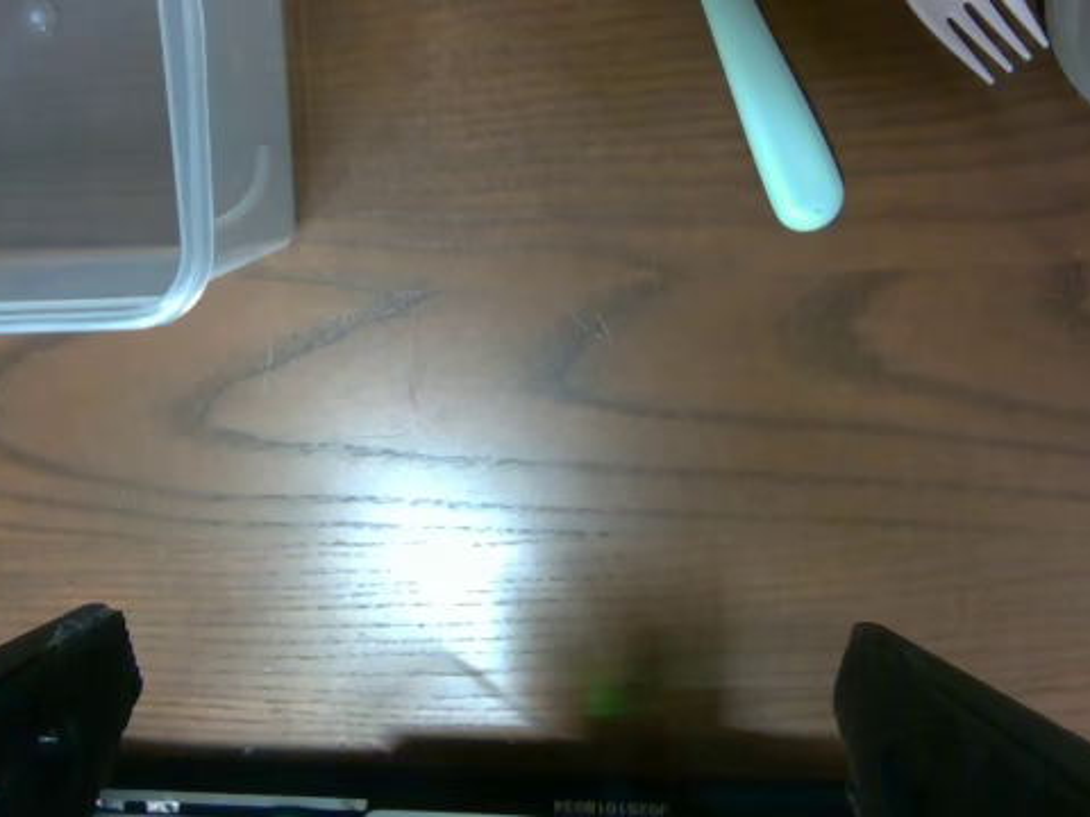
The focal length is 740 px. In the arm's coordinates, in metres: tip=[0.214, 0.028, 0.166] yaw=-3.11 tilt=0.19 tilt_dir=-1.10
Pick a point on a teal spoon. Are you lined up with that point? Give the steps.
Teal spoon: at (791, 155)
Spot straight below the gripper: (518, 379)
Gap right in the picture ≈ 0.084 m
Gap up in the picture ≈ 0.075 m
Picture right, in the arm's axes = (cos(yaw), sin(yaw)) = (cos(-3.11), sin(-3.11)) = (-1.000, -0.032)
Picture up, in the arm's axes = (-sin(yaw), cos(yaw)) = (0.032, -1.000)
Move = gap right × picture right + gap up × picture up = 0.084 × (-1.000, -0.032) + 0.075 × (0.032, -1.000) = (-0.082, -0.078) m
Goal = tip + move = (0.214, 0.028) + (-0.082, -0.078) = (0.132, -0.050) m
Distance to move = √((-0.082)² + (-0.078)²) = 0.113 m
Lined up (within 0.02 m)? 0.113 ≥ 0.02, so no
